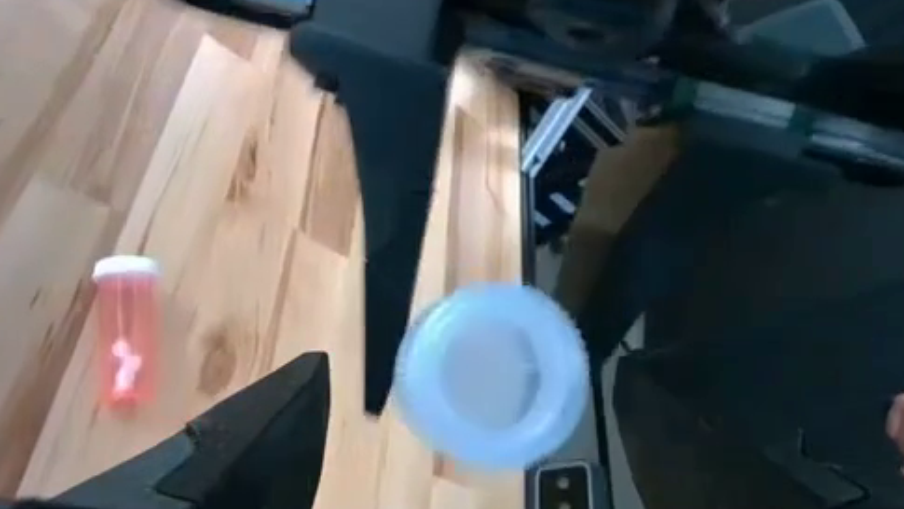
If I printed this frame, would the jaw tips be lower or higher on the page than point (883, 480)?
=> higher
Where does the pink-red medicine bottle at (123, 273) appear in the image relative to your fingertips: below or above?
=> above
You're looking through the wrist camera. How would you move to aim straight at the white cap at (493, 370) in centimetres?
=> right 0.1, then up 0.5
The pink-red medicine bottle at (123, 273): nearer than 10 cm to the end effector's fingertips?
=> no
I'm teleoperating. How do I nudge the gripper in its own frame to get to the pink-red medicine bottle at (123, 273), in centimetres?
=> left 15.0, then down 3.6, then forward 16.2
